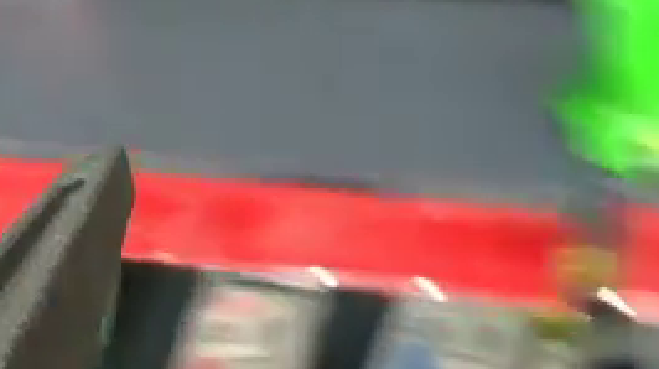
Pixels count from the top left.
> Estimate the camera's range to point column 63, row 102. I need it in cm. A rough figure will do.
About 36 centimetres.
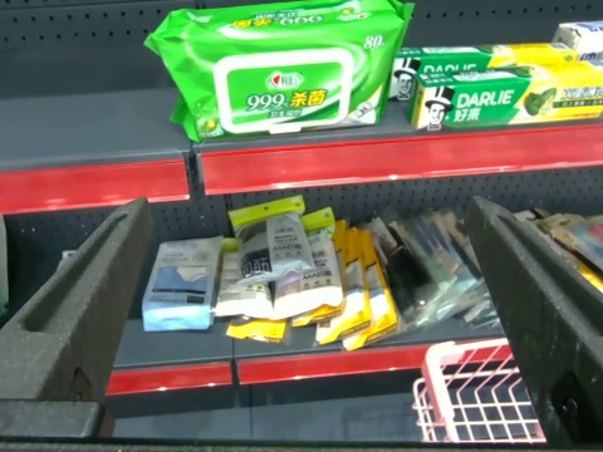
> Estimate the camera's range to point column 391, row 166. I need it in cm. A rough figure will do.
About 39 centimetres.
